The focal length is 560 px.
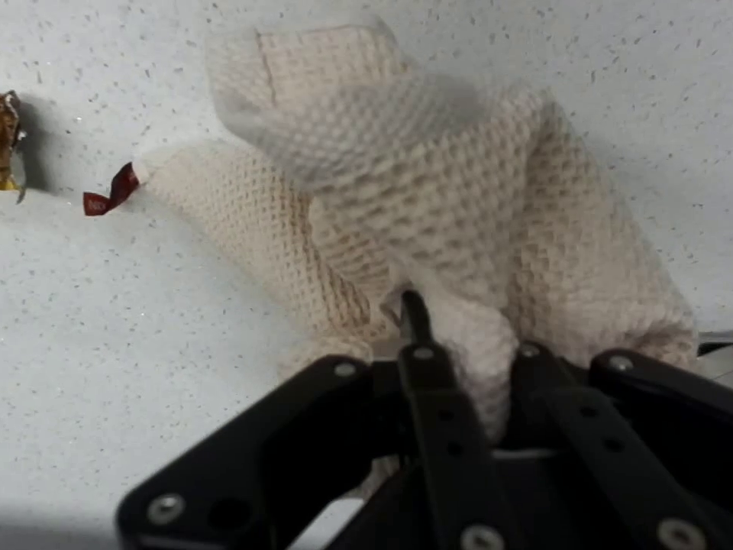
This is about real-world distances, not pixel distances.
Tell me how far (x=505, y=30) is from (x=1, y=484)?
45.1 centimetres

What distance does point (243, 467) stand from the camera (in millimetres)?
90

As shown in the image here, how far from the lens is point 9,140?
252 mm

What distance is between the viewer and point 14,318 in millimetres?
326

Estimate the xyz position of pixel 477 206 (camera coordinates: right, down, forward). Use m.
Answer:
(0.026, -0.016, 0.133)

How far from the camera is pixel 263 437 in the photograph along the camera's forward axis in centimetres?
9.7

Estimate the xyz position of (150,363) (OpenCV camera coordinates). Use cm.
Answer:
(-13.8, 5.7, 35.2)

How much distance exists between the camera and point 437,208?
0.426ft

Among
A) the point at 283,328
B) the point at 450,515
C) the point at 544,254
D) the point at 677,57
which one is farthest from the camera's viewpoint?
the point at 283,328

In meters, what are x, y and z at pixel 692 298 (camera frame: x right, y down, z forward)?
(0.200, 0.014, 0.352)

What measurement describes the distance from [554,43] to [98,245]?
0.846ft

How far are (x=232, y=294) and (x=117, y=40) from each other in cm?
14.6

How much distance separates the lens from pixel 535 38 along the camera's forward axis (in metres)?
0.26

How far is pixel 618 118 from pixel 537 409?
230 millimetres

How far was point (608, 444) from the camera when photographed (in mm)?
91

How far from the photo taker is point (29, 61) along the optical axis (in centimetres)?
25.1

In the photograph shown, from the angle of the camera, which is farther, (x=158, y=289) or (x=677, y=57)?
(x=158, y=289)

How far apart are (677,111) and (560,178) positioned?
0.580 feet

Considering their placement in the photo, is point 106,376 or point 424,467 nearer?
point 424,467

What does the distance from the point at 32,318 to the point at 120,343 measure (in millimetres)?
52

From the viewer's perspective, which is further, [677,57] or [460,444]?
[677,57]

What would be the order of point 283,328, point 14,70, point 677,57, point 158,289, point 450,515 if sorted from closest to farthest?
1. point 450,515
2. point 14,70
3. point 677,57
4. point 158,289
5. point 283,328

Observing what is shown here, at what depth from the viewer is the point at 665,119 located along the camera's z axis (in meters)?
0.29
